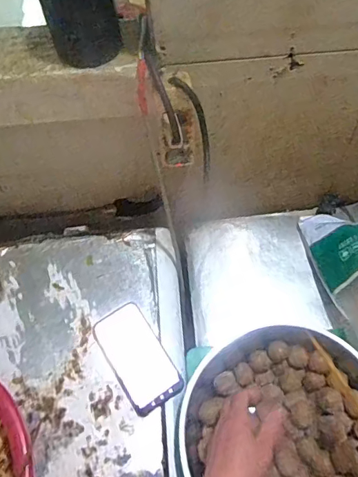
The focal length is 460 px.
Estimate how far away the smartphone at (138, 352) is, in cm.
73.6
